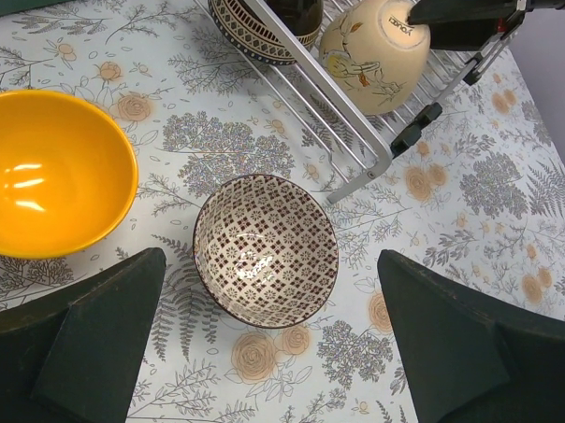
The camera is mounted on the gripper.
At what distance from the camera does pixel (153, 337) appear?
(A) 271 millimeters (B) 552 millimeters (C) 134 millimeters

(A) 271 millimeters

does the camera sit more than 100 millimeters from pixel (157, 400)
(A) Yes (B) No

(A) Yes

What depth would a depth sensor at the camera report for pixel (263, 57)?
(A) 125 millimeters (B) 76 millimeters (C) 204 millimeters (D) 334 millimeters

(D) 334 millimeters

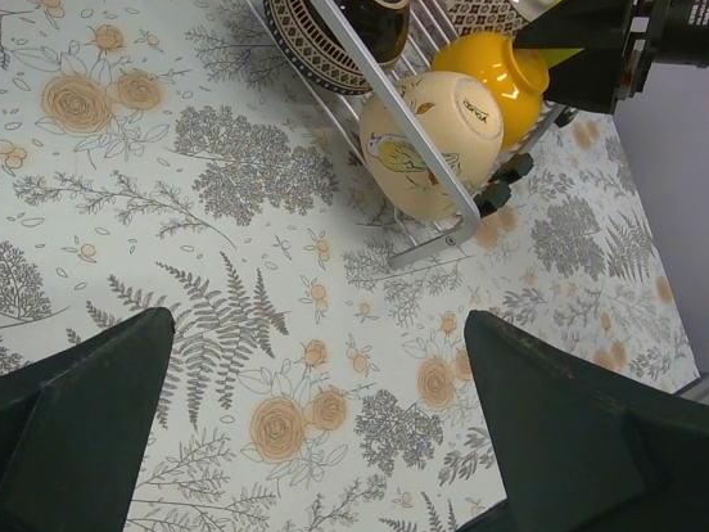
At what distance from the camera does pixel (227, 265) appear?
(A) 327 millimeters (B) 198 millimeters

(A) 327 millimeters

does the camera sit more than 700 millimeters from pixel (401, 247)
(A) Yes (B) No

(B) No

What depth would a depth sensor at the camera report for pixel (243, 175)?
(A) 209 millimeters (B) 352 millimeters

(B) 352 millimeters

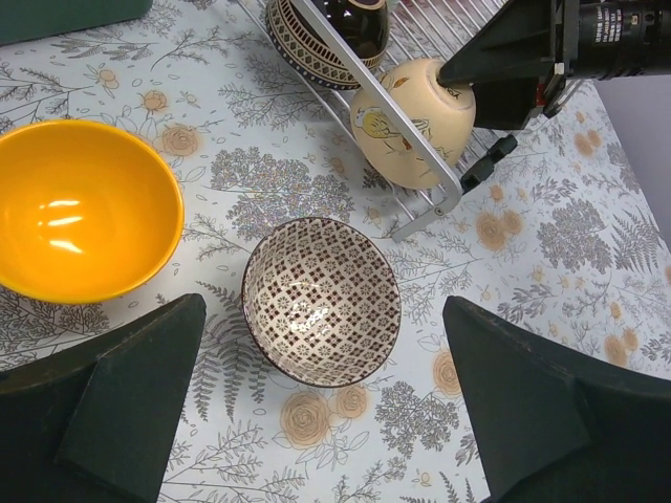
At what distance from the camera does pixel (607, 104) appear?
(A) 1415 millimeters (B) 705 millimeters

(B) 705 millimeters

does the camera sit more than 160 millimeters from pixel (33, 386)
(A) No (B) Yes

(A) No

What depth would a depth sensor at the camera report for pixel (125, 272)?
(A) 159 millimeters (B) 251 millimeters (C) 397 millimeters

(B) 251 millimeters

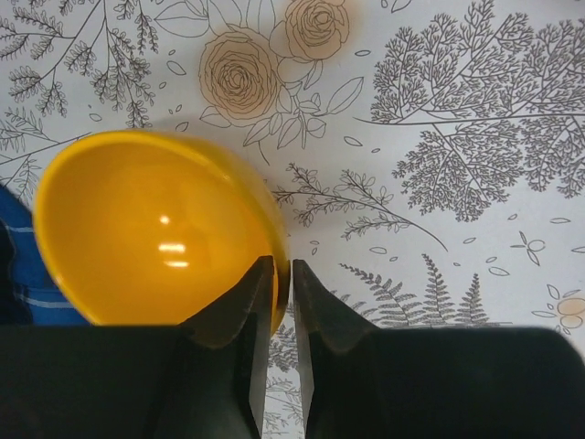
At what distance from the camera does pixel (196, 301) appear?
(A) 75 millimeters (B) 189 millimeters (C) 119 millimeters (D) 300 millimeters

(B) 189 millimeters

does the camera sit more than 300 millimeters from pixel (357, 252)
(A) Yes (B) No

(B) No

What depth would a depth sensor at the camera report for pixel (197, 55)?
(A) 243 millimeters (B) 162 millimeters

(B) 162 millimeters

